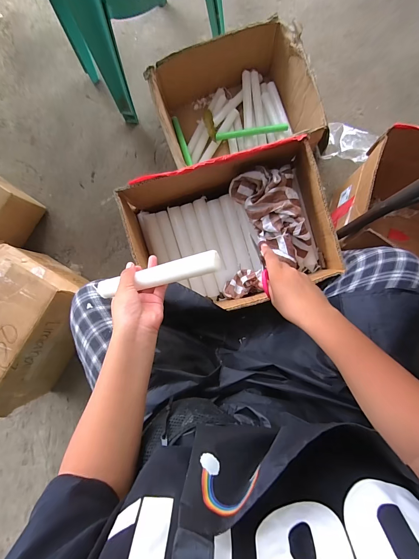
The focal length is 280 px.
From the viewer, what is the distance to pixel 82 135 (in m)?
1.062

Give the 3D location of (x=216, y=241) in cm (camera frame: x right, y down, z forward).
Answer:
(1.6, -8.5, 63.1)

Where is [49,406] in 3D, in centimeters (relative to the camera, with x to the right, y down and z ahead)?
(-57.6, 45.6, 101.4)

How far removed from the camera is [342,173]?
3.230 ft

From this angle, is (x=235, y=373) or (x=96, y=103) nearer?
(x=235, y=373)

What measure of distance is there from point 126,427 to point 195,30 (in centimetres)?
134.5

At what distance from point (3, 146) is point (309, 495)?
1.392m

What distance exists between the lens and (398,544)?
17.9 cm

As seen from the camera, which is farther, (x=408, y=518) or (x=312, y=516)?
(x=312, y=516)

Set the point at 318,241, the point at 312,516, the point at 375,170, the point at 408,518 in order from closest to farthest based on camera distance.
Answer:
the point at 408,518, the point at 312,516, the point at 318,241, the point at 375,170

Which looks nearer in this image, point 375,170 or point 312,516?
point 312,516

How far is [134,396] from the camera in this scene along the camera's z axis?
348mm

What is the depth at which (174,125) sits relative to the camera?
1.001 meters

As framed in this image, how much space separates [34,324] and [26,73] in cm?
103.6

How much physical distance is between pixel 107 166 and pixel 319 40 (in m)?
0.906

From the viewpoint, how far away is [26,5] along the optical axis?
3.682 ft

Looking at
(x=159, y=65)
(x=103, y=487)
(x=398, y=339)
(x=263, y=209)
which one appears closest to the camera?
(x=103, y=487)

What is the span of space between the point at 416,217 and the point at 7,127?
1.536 metres

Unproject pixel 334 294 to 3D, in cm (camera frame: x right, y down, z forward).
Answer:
(21.1, 2.6, 47.4)

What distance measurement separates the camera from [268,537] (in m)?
0.208

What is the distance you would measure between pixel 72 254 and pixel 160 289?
75.6cm

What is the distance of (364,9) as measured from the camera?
1042 mm

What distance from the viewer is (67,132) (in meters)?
1.073
